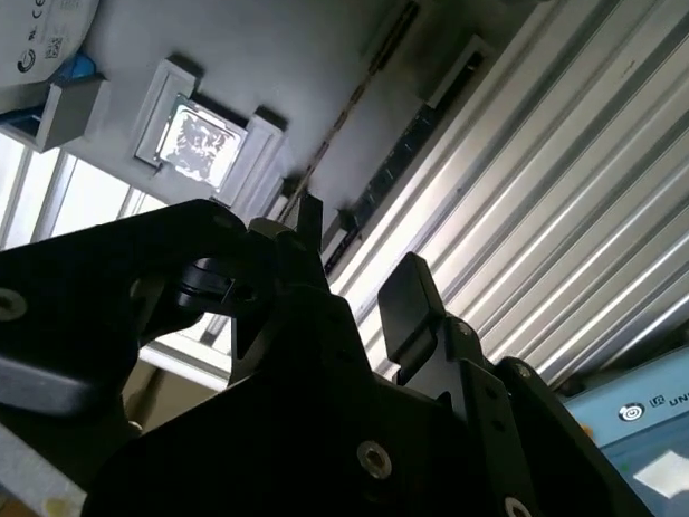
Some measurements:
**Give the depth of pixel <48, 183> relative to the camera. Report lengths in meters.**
Around 0.248m.

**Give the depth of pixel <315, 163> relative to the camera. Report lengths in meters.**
Around 0.235m.

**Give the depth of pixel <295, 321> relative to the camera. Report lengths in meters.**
Around 0.089m.

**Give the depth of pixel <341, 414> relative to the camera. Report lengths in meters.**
Around 0.066m.

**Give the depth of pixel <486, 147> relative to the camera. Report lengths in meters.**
Around 0.245m.

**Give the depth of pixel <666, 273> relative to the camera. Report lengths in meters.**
Around 0.288m.

